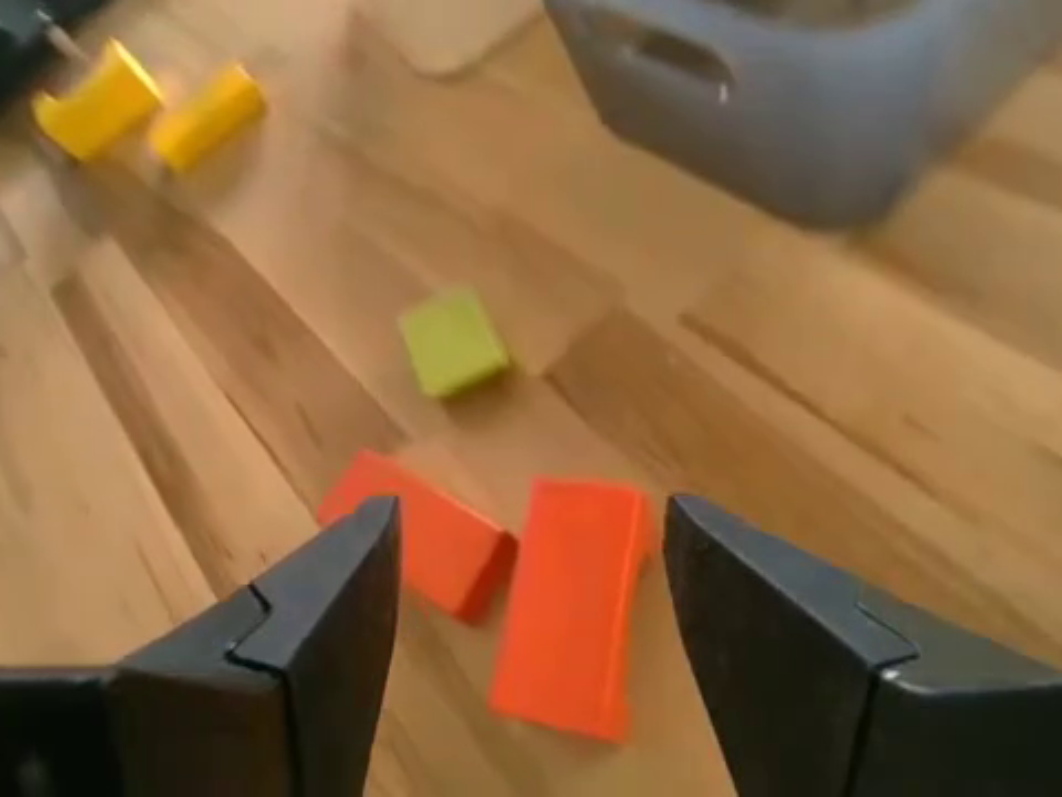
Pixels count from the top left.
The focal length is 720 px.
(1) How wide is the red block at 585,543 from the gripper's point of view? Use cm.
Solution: roughly 3.0 cm
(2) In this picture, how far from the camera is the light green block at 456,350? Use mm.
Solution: roughly 239 mm
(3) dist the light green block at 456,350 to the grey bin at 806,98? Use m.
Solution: roughly 0.122 m
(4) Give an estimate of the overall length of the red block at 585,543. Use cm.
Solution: roughly 6.1 cm
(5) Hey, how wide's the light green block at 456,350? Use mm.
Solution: roughly 29 mm
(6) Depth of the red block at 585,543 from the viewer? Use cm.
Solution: roughly 18.5 cm
